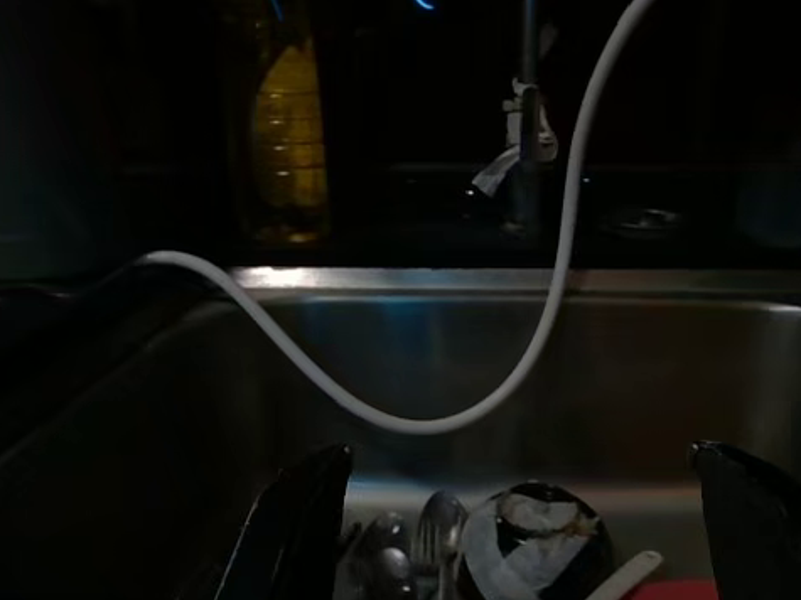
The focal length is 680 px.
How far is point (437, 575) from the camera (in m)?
0.515
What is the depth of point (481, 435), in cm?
57.9
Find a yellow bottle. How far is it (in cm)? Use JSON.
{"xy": [290, 122], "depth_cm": 54.8}
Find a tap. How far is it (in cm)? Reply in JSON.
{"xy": [518, 122], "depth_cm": 53.1}
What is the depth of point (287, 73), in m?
0.534
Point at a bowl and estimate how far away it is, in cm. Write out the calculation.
Pixel: (542, 543)
Endpoints: (459, 549), (612, 549)
Span in the image = 612 - 459 = 153 px
True span ≈ 11.5 cm
Distance from the camera = focal length * true span / span in the image = 680 * 11.5 / 153 = 51.1 cm
